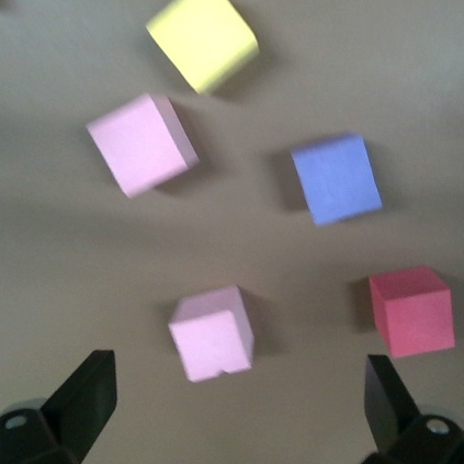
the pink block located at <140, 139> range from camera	34.6 centimeters
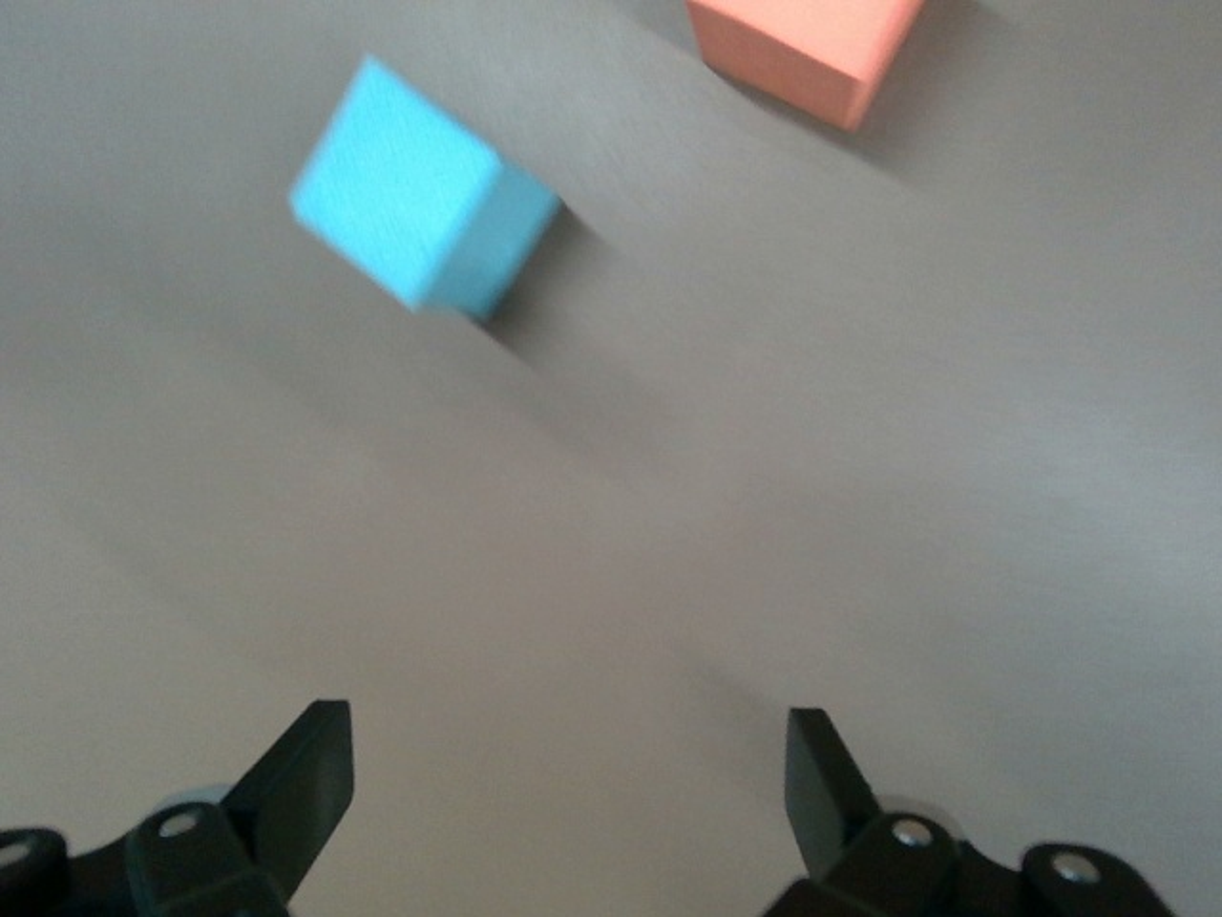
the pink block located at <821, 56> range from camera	21.6 centimeters
